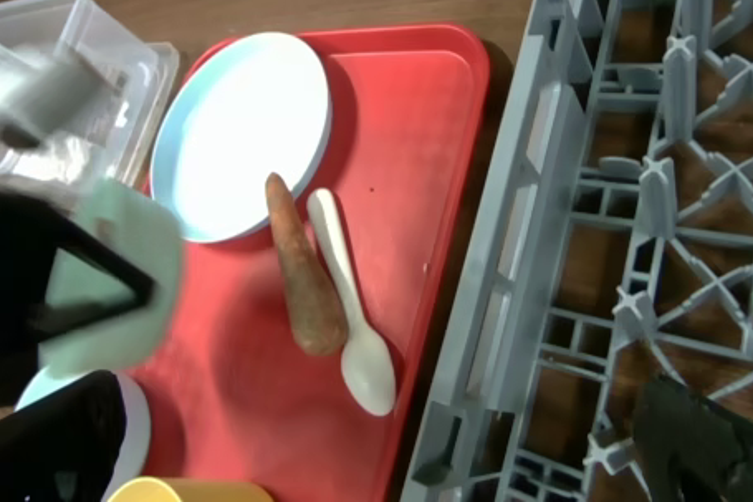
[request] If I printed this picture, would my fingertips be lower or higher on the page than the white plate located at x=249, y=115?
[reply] Lower.
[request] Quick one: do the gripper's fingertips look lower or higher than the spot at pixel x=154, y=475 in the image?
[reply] Higher.
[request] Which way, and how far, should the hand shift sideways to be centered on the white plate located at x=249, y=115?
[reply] Left by 11.2 cm.
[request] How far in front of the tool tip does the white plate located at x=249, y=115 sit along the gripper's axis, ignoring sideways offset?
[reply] 37.0 cm.
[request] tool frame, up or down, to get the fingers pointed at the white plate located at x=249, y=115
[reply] Down.
